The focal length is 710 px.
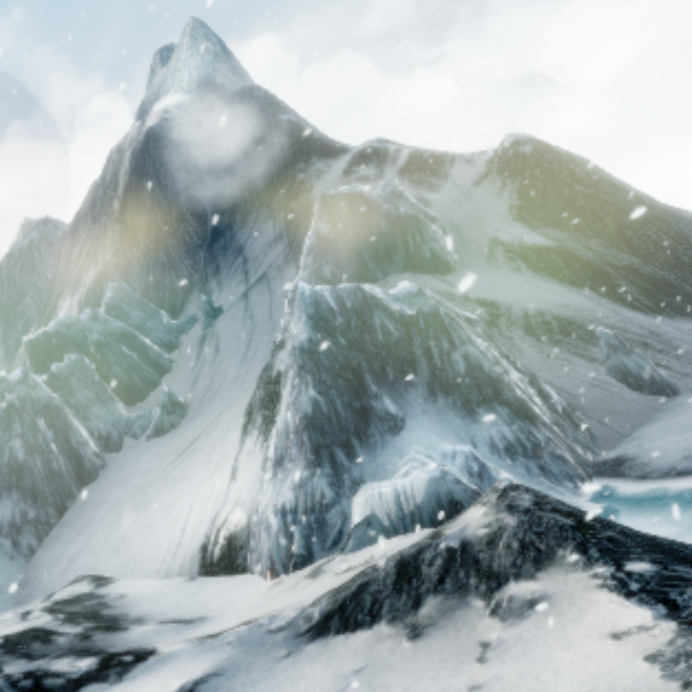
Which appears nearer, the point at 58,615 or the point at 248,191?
the point at 58,615

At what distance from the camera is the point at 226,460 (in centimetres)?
1982

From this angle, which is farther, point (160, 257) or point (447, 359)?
point (160, 257)

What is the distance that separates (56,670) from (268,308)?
22159 millimetres

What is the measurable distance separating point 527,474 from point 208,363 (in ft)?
58.1

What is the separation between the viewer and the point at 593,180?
1144 inches

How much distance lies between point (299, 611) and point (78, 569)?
10615 millimetres

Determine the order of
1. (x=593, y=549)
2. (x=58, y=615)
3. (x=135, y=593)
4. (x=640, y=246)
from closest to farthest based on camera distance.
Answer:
(x=593, y=549) → (x=58, y=615) → (x=135, y=593) → (x=640, y=246)

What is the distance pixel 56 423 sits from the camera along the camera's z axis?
938 inches

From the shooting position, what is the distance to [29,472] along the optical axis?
21694mm

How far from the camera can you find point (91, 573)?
18.1 m

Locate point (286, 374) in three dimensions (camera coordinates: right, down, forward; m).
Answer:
(-1.65, 0.67, 18.62)

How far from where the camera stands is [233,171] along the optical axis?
42.6 metres

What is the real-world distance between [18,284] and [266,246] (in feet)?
153

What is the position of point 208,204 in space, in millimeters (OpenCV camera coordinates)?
(-8270, -8470, 40837)

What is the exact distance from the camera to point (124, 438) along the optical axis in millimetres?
25924

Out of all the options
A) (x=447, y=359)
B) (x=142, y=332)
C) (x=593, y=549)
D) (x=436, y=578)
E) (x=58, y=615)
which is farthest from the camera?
(x=142, y=332)

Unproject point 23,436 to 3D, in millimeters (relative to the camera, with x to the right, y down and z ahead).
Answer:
(-10675, 2994, 22525)

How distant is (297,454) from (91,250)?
2904 centimetres

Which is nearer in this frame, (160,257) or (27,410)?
(27,410)

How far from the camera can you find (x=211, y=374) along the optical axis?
2859cm

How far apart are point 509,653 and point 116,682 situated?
5.32 metres

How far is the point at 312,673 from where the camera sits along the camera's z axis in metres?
8.50
